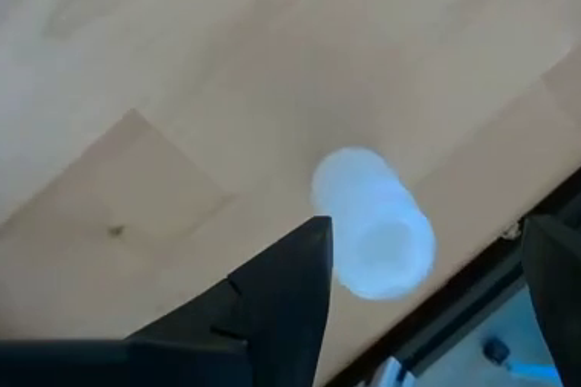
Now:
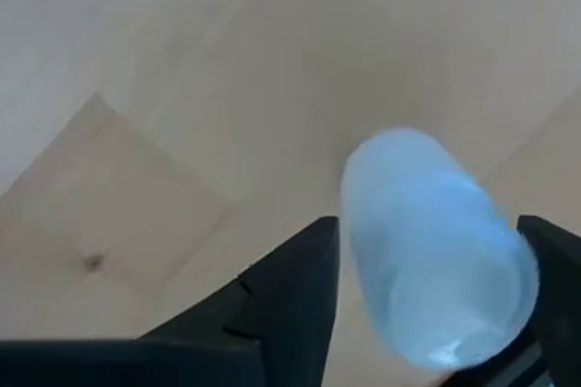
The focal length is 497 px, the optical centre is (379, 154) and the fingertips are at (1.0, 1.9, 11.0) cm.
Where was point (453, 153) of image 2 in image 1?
[391, 167]
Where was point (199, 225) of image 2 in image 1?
[202, 207]
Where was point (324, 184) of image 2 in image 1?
[298, 184]
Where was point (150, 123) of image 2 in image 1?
[173, 131]
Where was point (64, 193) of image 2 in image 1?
[102, 178]
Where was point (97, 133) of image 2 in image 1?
[132, 136]
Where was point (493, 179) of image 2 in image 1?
[417, 187]
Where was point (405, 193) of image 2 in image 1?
[354, 191]
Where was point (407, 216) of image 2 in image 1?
[354, 205]
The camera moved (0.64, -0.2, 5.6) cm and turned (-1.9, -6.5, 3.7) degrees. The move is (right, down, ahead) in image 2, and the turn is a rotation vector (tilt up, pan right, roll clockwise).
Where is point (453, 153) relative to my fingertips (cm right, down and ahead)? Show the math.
In image 1: (391, 167)
Lens distortion: small
Without the rotation = (391, 167) rotated by (1.9, 6.5, -3.7) degrees = (448, 148)
Parallax in x = 448 - 453 = -5 px, too small to triangulate
Depth ≈ 14.7 cm
Right of the camera = (x - centre x) · depth / focal length = (453 - 379) · 14.7 / 497 = 2.2 cm
Down from the camera = (y - centre y) · depth / focal length = (153 - 154) · 14.7 / 497 = 0.0 cm
Offset = (right, down, depth) - fingertips = (2.2, 0.0, 14.7) - (1.0, 1.9, 11.0) = (1.2, -1.9, 3.7) cm
Would the fingertips close on that exact spot? no
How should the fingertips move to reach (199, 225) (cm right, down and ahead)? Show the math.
In image 1: (202, 207)
Lens distortion: small
Without the rotation = (202, 207) rotated by (1.9, 6.5, -3.7) degrees = (267, 198)
Parallax in x = 267 - 199 = 68 px
Pixels from centre = 267 - 379 = -112 px
Depth = (focal length · move right - pixels from centre · move ahead) / parallax = (497 · 0.64 - (-112) · 5.6) / 68 = (318.08 - (-627.2)) / 68 = 945.28 / 68 = 13.9 cm
Right of the camera = (x - centre x) · depth / focal length = (199 - 379) · 13.9 / 497 = -5.0 cm
Down from the camera = (y - centre y) · depth / focal length = (225 - 154) · 13.9 / 497 = 2.0 cm
Offset = (right, down, depth) - fingertips = (-5.0, 2.0, 13.9) - (1.0, 1.9, 11.0) = (-6.0, 0.1, 2.9) cm
Would the fingertips close on that exact spot? no
